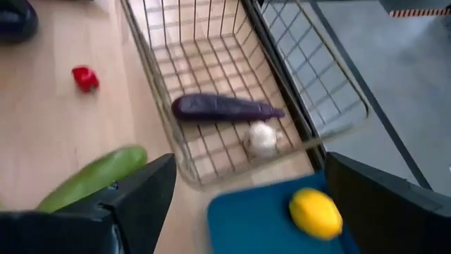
Is the white garlic within 1.2 in of the gripper's line of approach?
No
How far apart sideways are the gripper tips and the green cucumber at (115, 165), and in what direction?
Left by 5.4 in
What depth would a depth sensor at the camera report for the green cucumber?
10.2 in
